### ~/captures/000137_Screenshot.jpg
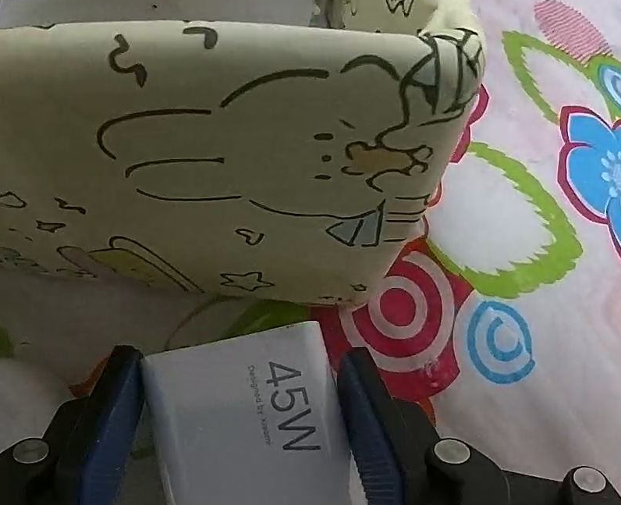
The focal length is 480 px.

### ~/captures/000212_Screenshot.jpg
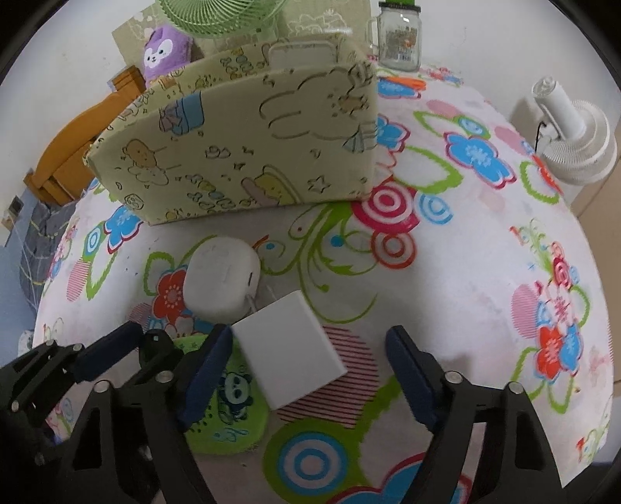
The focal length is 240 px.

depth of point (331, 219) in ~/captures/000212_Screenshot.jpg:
6 inches.
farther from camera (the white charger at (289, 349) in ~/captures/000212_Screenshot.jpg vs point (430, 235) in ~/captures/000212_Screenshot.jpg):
Point (430, 235) in ~/captures/000212_Screenshot.jpg.
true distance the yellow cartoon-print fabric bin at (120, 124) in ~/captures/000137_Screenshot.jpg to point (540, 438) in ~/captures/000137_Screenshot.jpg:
6 inches.
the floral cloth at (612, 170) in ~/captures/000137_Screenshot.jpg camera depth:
7 inches.
